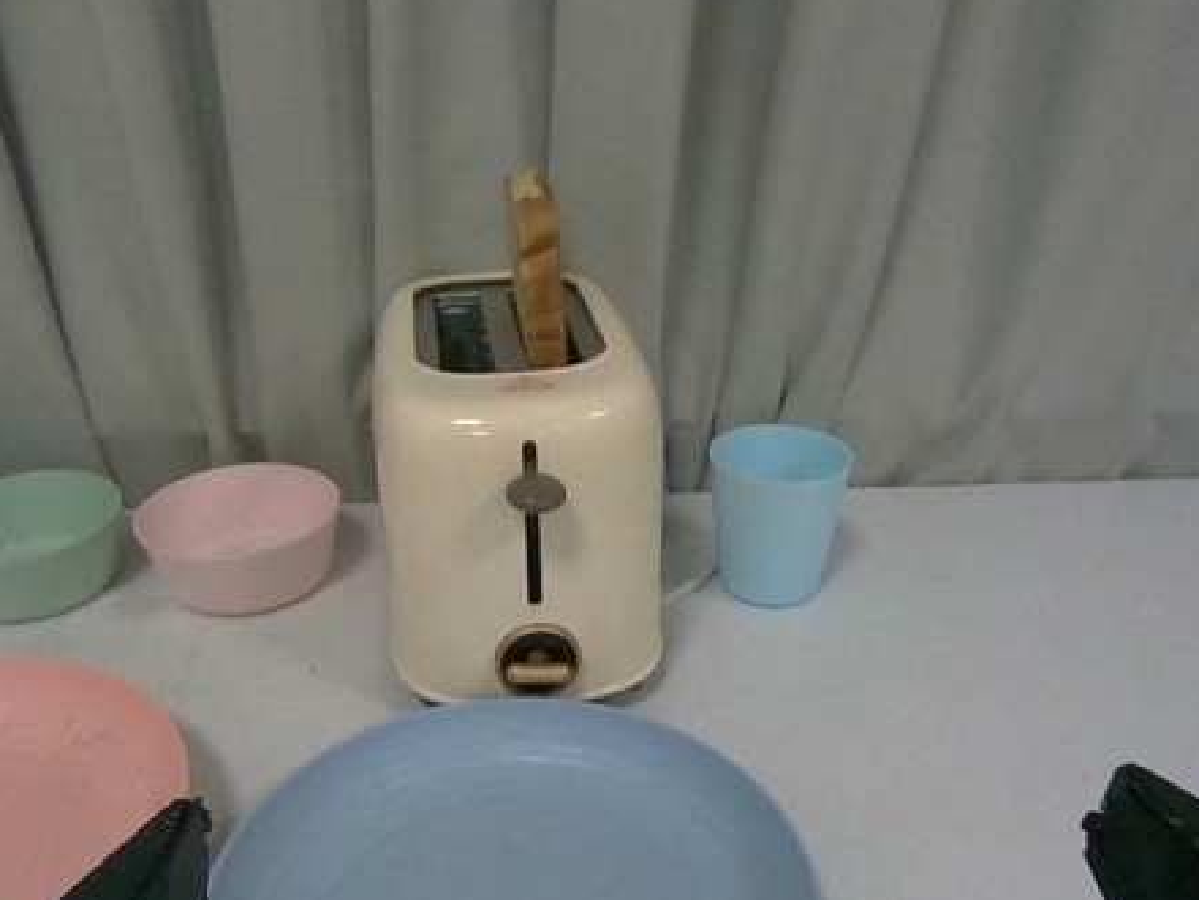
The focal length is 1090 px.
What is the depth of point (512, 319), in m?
0.571
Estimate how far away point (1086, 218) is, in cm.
62.4
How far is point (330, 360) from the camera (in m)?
0.662
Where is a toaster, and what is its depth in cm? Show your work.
Position in the image: (520, 474)
Opposite edges: (380, 488), (663, 483)
Apparent size = sqrt((663 - 380)^2 + (488 - 483)^2) = 283 px
Real size ≈ 12.6 cm
Distance from the camera = focal length * real size / apparent size = 1090 * 12.6 / 283 = 48.5 cm
